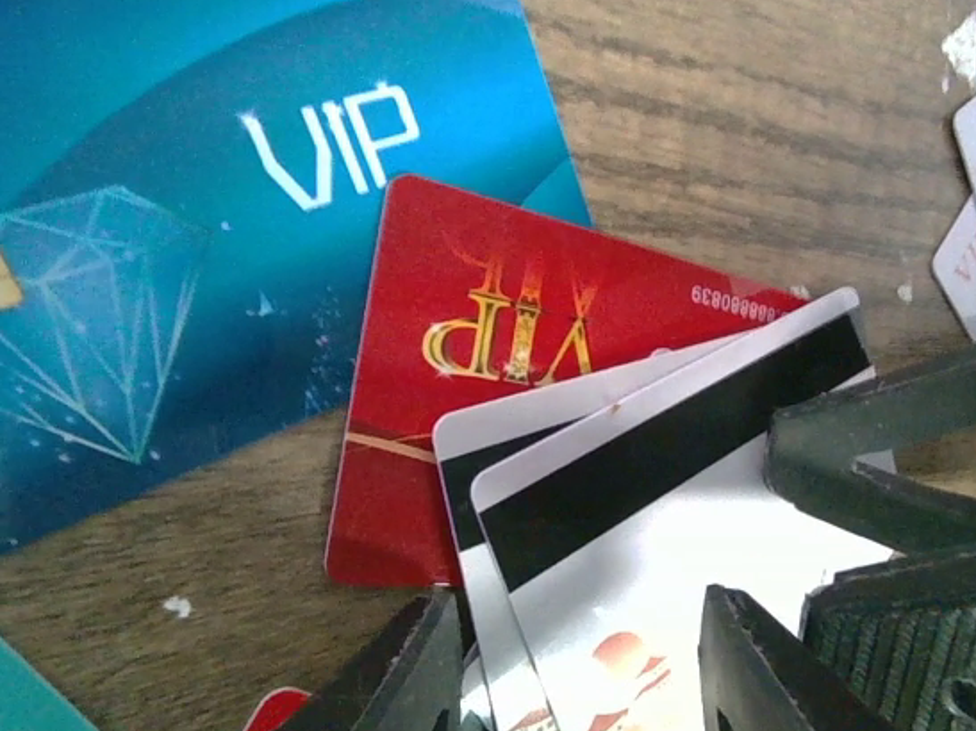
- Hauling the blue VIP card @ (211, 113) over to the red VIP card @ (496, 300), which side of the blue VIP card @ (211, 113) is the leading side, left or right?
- right
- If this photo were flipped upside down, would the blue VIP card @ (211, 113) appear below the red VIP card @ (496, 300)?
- yes
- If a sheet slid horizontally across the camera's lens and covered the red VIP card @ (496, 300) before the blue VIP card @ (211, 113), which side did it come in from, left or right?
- right
